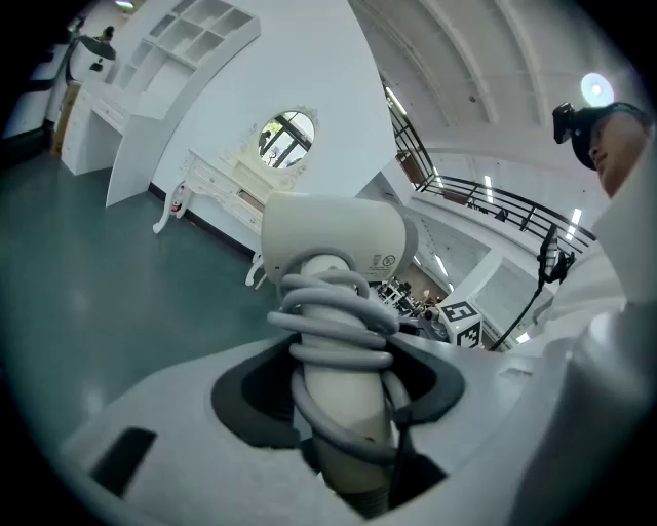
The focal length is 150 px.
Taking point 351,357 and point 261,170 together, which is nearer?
point 351,357

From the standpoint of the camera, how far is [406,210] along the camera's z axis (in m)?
3.858

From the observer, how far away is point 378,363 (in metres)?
0.081

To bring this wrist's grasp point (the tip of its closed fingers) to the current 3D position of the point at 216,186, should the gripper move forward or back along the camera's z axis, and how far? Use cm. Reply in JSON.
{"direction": "forward", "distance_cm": 79.6}

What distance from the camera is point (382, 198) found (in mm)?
4314

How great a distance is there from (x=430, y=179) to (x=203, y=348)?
5.238 m

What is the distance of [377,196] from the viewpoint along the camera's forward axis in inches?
167.61

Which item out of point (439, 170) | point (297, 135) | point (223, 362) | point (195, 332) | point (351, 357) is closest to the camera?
point (223, 362)

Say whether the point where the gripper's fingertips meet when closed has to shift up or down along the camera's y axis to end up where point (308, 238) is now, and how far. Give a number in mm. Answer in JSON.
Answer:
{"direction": "up", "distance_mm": 72}

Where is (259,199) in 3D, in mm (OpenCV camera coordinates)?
(-556, -476, 1051)

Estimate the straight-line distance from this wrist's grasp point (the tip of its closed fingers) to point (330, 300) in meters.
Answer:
0.038

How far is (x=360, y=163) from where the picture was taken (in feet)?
4.951

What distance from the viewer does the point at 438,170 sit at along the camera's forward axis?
3248 millimetres

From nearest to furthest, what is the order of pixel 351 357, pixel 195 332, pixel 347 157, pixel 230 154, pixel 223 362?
pixel 223 362 < pixel 351 357 < pixel 195 332 < pixel 230 154 < pixel 347 157

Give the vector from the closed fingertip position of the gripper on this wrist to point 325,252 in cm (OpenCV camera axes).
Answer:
(-1.4, -6.2, 1.0)

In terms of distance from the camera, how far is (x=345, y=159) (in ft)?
4.726

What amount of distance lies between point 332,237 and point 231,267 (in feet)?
5.488

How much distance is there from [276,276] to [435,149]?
449.9 cm

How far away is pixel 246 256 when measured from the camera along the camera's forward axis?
175.9 cm

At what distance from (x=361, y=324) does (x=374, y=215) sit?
8.5cm

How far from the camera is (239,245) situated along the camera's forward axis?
1.669m

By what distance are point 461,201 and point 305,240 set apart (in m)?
4.114

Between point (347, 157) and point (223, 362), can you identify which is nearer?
point (223, 362)

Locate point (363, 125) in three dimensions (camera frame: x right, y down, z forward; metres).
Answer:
(0.316, -1.420, 1.275)

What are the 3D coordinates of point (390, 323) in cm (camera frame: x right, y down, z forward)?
(3.6, 3.8, 9.2)

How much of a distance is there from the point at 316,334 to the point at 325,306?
1.8cm

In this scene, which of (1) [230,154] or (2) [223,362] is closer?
(2) [223,362]
